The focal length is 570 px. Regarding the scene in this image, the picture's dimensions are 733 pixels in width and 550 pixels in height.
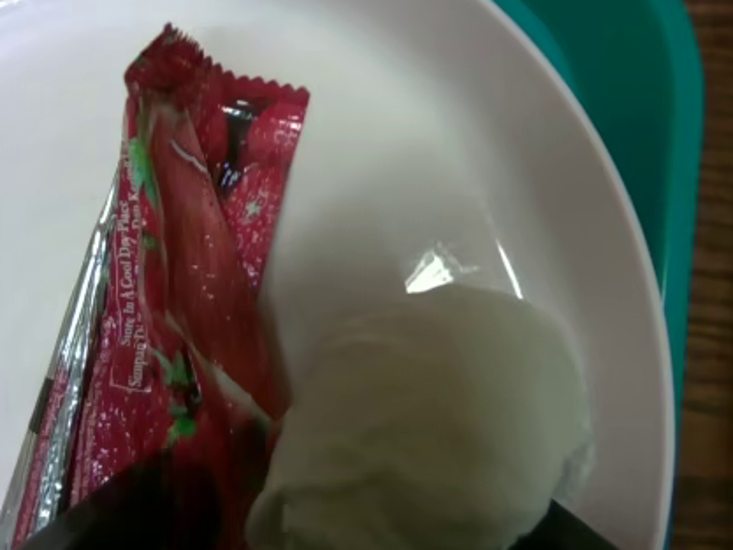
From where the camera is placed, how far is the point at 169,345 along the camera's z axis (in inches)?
3.50

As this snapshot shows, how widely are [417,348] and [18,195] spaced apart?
0.085 m

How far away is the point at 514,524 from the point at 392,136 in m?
0.068

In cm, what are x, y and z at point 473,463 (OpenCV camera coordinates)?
(1.3, 2.3, 7.1)

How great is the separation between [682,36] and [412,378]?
7.7 centimetres

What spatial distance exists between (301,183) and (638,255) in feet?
0.189

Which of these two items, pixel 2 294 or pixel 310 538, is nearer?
pixel 310 538

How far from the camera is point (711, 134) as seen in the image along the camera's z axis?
0.385 feet

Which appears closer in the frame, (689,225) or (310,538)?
(310,538)

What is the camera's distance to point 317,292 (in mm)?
105

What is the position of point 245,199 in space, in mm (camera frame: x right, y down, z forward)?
(-22, -14, 103)

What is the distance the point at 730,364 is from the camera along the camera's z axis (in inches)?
4.40

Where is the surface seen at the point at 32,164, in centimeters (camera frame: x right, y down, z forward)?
(-6.7, -2.2, 10.9)

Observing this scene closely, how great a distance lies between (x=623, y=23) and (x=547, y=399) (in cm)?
7.0

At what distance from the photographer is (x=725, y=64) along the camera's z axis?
0.120 meters

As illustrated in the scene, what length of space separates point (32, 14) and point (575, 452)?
126mm

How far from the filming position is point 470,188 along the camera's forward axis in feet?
0.347

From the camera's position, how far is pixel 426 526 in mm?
69

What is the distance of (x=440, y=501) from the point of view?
69 millimetres

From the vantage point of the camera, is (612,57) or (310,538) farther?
(612,57)

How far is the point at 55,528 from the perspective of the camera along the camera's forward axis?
0.066 m
